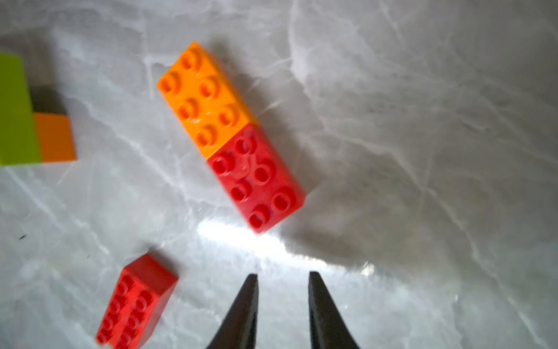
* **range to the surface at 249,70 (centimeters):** 11
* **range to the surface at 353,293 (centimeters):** 12
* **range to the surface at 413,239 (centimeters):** 11
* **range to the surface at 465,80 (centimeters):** 9
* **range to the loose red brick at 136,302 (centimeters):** 13
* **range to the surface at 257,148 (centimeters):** 10
